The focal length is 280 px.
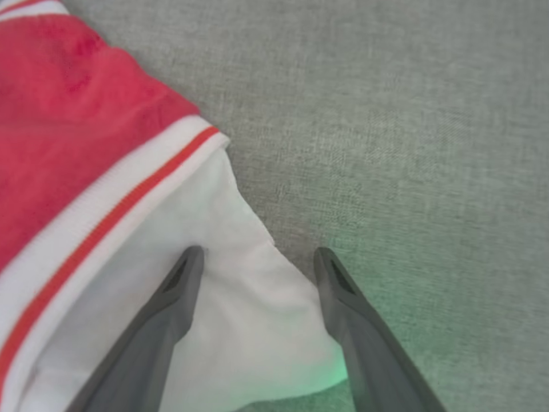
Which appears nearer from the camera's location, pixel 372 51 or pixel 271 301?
pixel 271 301

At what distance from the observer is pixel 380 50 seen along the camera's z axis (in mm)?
134

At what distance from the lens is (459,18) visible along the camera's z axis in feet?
0.458

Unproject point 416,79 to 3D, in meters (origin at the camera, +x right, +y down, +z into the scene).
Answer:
(0.063, -0.056, 0.132)

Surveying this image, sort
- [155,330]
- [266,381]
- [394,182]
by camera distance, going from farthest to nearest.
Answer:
[394,182], [266,381], [155,330]

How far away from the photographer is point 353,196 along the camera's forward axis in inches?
4.79

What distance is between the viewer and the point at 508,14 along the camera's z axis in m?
0.142

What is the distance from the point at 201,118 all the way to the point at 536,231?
0.152 m

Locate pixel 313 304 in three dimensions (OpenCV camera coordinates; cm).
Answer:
(1.4, 3.6, 10.2)

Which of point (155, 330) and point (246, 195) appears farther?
point (246, 195)

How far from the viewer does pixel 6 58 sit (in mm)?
117

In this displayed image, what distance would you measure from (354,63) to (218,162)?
7.7 cm

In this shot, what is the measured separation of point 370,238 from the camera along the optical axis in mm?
119

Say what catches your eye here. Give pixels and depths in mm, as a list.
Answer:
- garment (32, 143): 105 mm

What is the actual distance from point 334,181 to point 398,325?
0.065 meters

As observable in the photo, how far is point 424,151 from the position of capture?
0.127m

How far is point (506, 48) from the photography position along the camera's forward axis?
138mm

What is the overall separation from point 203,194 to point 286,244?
3.9 cm
